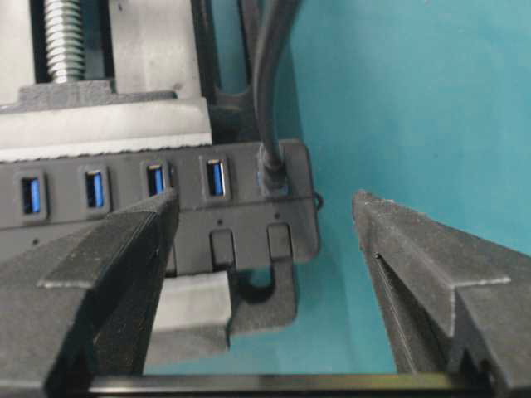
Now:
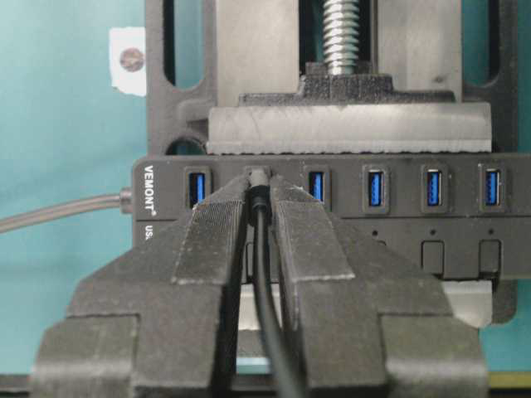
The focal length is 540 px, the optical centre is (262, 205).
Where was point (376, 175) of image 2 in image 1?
[95, 176]
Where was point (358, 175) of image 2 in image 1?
[74, 177]
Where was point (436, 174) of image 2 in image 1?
[159, 170]
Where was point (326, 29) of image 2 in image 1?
[48, 41]
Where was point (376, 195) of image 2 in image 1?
[98, 196]
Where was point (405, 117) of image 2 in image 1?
[122, 117]
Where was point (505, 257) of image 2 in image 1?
[238, 246]
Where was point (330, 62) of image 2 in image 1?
[54, 72]
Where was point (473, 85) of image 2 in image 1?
[225, 94]
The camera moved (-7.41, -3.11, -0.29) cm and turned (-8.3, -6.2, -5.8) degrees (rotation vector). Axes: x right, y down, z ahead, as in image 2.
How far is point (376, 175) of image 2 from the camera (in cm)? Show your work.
Same point in image 1: (95, 176)
Lens distortion: small
Without the rotation = (95, 176) rotated by (8.3, 6.2, 5.8) degrees = (162, 84)
Shift in x = 162 - 376 = -214 px
Pixels from centre = 162 - 262 = -100 px
Depth = (focal length * move right - pixels from centre * move ahead) / shift = (540 * (-7.41) - (-100) * (-0.29)) / (-214) = (-4001.4 - 29) / (-214) = -4030.4 / (-214) = 18.8 cm
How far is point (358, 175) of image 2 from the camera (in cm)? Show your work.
Same point in image 1: (74, 177)
Lens distortion: small
Without the rotation = (74, 177) rotated by (8.3, 6.2, 5.8) degrees = (142, 84)
Shift in x = 142 - 358 = -216 px
Pixels from centre = 142 - 262 = -120 px
Depth = (focal length * move right - pixels from centre * move ahead) / shift = (540 * (-7.41) - (-120) * (-0.29)) / (-216) = (-4001.4 - 34.8) / (-216) = -4036.2 / (-216) = 18.7 cm
